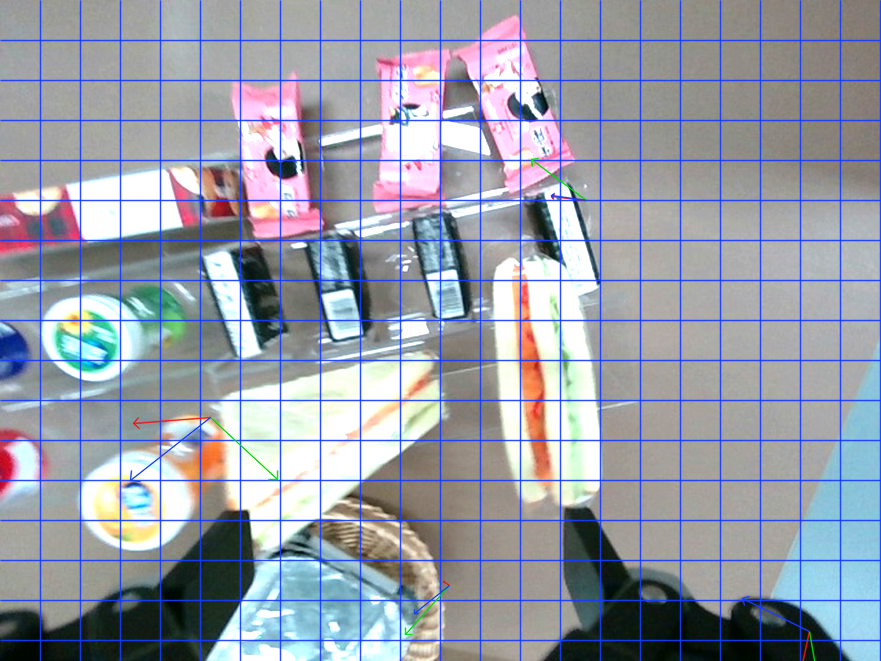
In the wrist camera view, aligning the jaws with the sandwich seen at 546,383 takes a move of 6.5 cm right and 0.6 cm up.
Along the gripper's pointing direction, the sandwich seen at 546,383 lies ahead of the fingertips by 14.3 cm.
